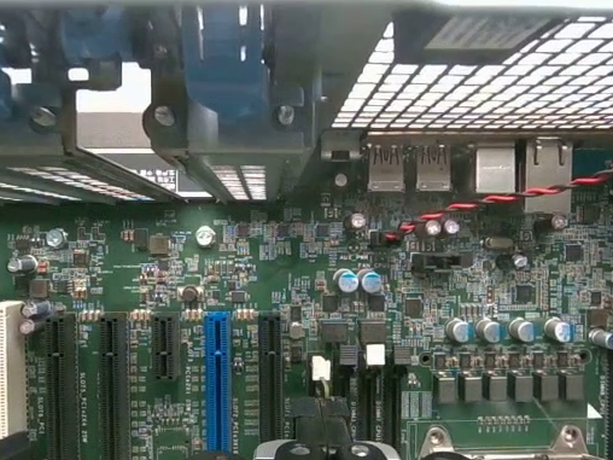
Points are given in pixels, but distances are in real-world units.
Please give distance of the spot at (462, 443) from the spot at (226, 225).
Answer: approx. 5.2in
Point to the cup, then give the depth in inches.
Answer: The camera can't see the cup from here.
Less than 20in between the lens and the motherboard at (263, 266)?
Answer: yes
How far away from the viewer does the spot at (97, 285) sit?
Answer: approx. 7.3in
